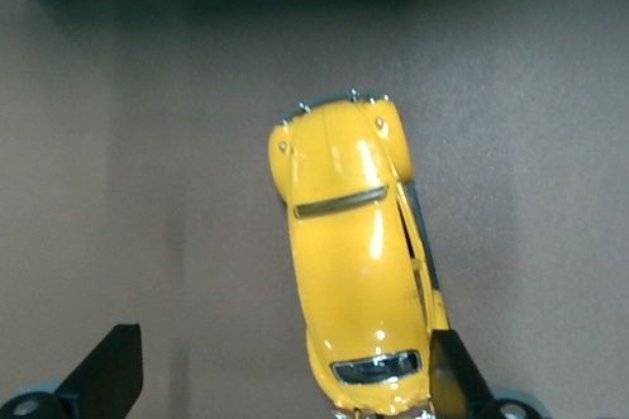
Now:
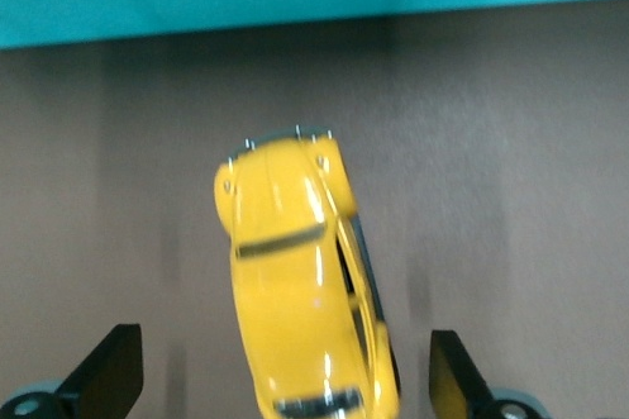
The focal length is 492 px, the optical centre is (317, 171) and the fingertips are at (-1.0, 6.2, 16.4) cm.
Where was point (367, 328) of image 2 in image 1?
[426, 292]
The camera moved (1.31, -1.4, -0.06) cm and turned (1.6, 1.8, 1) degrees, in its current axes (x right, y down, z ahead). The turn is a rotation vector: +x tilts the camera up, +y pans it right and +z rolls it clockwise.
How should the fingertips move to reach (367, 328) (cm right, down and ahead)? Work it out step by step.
In image 1: (426, 292)
Lens distortion: small
With the camera's turn undone = (426, 292) rotated by (-1.6, -1.8, -1) degrees = (413, 304)
Disparity in x = 413 - 367 = 46 px
Pixels from centre = 413 - 317 = 96 px
Depth = (focal length * move right - pixels from centre * move ahead) / disparity = (492 * 1.31 - 96 * (-0.06)) / 46 = (644.52 - (-5.76)) / 46 = 650.28 / 46 = 14.1 cm
Right of the camera = (x - centre x) * depth / focal length = (367 - 317) * 14.1 / 492 = 1.4 cm
Down from the camera = (y - centre y) * depth / focal length = (328 - 171) * 14.1 / 492 = 4.5 cm
From the fingertips = (right, down, depth) - fingertips = (1.4, 4.5, 14.1) - (-1.0, 6.2, 16.4) = (2.4, -1.7, -2.3) cm
Between the fingers? no
